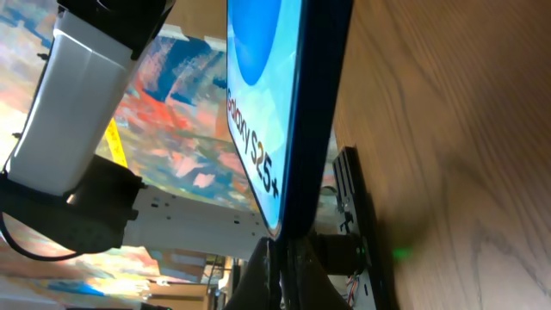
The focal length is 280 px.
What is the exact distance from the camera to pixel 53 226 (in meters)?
0.280

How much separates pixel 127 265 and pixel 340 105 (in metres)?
2.936

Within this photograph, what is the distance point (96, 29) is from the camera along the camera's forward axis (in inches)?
7.70

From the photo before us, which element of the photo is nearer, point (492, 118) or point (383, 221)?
point (492, 118)

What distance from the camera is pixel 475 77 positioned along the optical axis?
314 mm

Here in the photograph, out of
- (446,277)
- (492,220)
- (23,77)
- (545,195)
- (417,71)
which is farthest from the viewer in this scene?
(23,77)

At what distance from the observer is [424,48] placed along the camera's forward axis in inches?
15.72

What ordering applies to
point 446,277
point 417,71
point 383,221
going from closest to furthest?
point 446,277
point 417,71
point 383,221

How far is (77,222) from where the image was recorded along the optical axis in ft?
0.946

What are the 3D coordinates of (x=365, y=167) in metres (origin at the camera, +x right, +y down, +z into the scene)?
(0.169, 0.025, 0.508)

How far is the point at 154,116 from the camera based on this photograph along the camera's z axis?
1017mm

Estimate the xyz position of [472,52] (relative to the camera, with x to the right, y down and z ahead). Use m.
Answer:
(0.232, -0.117, 0.322)

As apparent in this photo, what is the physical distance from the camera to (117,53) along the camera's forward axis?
205 mm

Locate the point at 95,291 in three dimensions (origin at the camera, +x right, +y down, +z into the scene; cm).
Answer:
(-227.1, 176.3, 353.8)

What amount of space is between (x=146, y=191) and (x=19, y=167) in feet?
0.411

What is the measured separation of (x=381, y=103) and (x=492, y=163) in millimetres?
228

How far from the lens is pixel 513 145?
0.263m

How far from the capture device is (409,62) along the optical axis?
0.429m

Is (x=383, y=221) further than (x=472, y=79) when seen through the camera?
Yes

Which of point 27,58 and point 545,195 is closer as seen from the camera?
point 545,195

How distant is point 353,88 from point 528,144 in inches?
14.70

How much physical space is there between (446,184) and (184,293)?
154.64 inches

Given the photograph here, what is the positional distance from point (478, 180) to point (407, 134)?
13.1 centimetres
